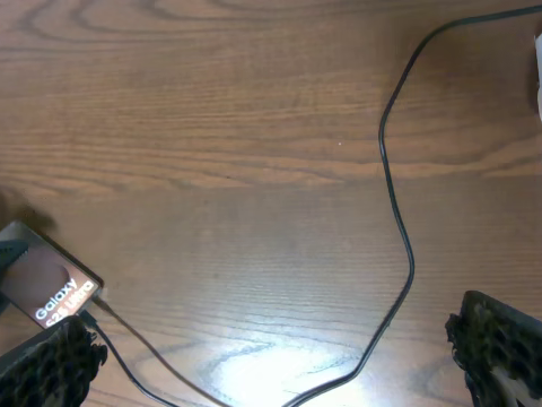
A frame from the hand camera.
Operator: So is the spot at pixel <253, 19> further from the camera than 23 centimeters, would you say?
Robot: yes
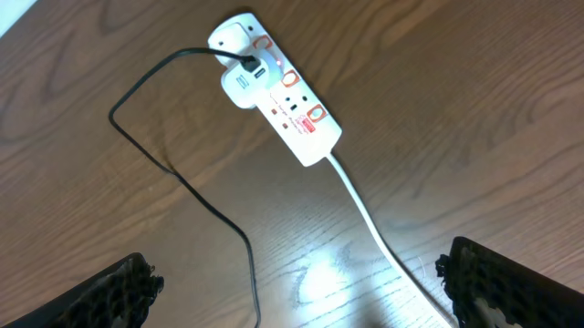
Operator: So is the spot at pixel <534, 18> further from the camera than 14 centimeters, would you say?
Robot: yes
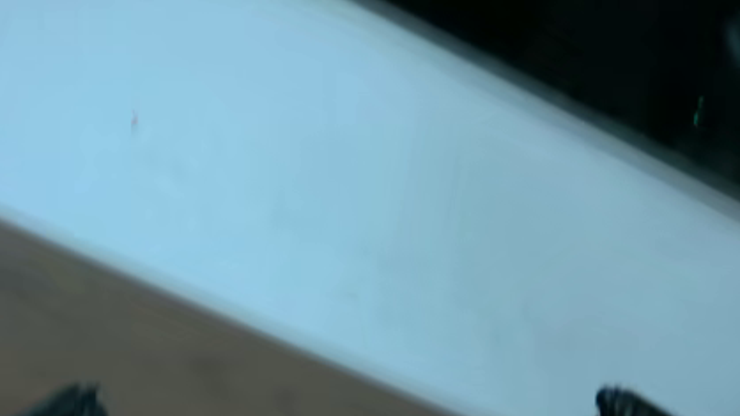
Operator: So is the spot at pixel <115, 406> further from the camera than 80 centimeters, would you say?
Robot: no
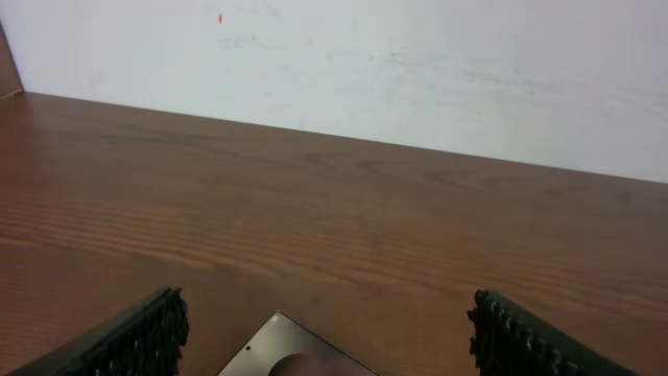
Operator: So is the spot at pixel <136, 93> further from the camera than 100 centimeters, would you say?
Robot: no
